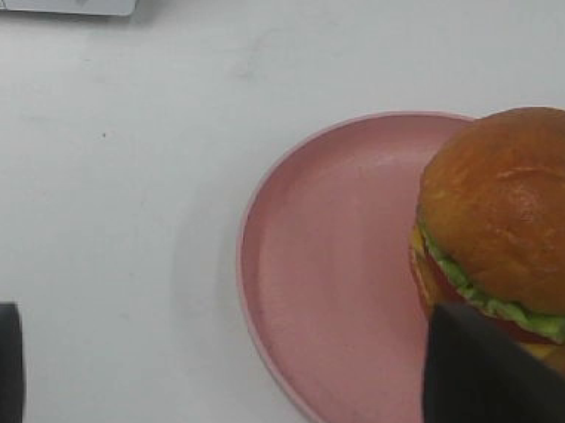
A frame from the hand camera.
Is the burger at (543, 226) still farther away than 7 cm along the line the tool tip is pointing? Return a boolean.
true
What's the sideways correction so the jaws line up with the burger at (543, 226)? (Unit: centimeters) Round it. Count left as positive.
-14
